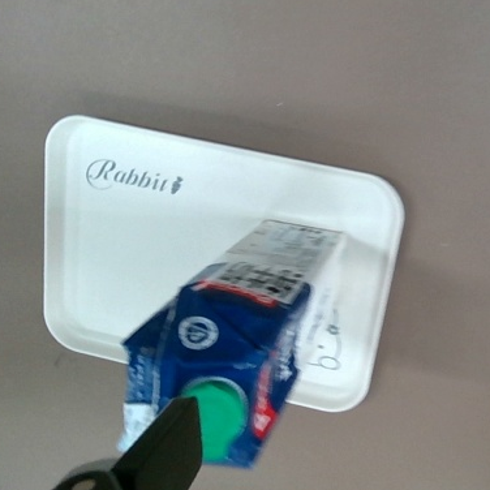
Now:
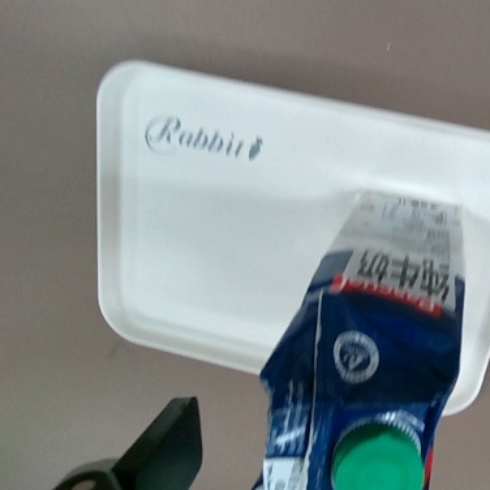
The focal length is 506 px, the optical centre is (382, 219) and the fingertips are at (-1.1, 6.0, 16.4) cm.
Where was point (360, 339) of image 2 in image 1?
[204, 320]
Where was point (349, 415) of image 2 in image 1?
[189, 372]
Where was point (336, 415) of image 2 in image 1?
[178, 372]
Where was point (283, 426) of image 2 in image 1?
[137, 380]
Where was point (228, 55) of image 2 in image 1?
[154, 109]
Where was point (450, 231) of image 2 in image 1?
[322, 250]
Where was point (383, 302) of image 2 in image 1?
[230, 296]
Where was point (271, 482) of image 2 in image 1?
[130, 422]
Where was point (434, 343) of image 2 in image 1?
[259, 324]
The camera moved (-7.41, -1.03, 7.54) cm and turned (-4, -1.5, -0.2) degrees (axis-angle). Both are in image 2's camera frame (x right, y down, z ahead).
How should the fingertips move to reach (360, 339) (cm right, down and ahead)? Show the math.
Same point in image 1: (204, 320)
Lens distortion: small
Corrected for the turn = (204, 320) rotated by (4, 1.5, 0.2) degrees = (220, 282)
Parallax in x = 220 − 360 = -140 px
Pixels from centre = 220 − 382 = -162 px
Depth = (focal length × move right − pixels from centre × move ahead) ÷ parallax = (506 × (-7.41) − (-162) × 7.54) ÷ (-140) = (-3749.46 − (-1221.48)) ÷ (-140) = -2527.98 ÷ (-140) = 18.1 cm
Right of the camera = (x − centre x) × depth ÷ focal length = (360 − 382) × 18.1 ÷ 506 = -0.8 cm
Down from the camera = (y − centre y) × depth ÷ focal length = (339 − 219) × 18.1 ÷ 506 = 4.3 cm
From the fingertips = (right, down, depth) − fingertips = (-0.8, 4.3, 18.1) − (-1.1, 6.0, 16.4) = (0.3, -1.7, 1.7) cm
Between the fingers? no
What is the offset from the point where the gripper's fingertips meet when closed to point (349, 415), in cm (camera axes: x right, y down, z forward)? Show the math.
Same point in image 1: (189, 372)
Lens distortion: small
Corrected for the turn = (189, 372) rotated by (4, 1.5, 0.2) degrees = (207, 332)
Parallax in x = 207 − 349 = -142 px
Pixels from centre = 207 − 382 = -175 px
Depth = (focal length × move right − pixels from centre × move ahead) ÷ parallax = (506 × (-7.41) − (-175) × 7.54) ÷ (-142) = (-3749.46 − (-1319.5)) ÷ (-142) = -2429.96 ÷ (-142) = 17.1 cm
Right of the camera = (x − centre x) × depth ÷ focal length = (349 − 382) × 17.1 ÷ 506 = -1.1 cm
Down from the camera = (y − centre y) × depth ÷ focal length = (415 − 219) × 17.1 ÷ 506 = 6.6 cm
From the fingertips = (right, down, depth) − fingertips = (-1.1, 6.6, 17.1) − (-1.1, 6.0, 16.4) = (0.0, 0.6, 0.7) cm
Between the fingers? maybe
